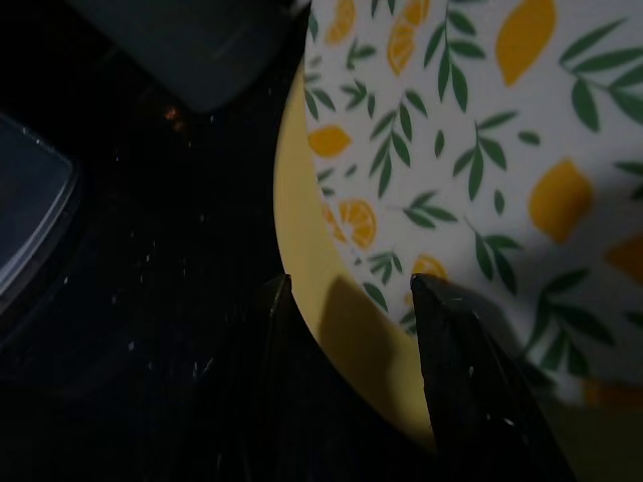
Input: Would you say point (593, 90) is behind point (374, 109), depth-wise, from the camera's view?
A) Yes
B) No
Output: B
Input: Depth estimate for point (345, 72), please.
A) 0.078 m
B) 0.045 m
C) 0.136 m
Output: C
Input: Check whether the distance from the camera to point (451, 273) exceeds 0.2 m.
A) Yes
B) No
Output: B
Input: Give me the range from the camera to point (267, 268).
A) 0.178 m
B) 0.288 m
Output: A
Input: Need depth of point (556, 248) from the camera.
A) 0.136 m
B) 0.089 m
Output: B
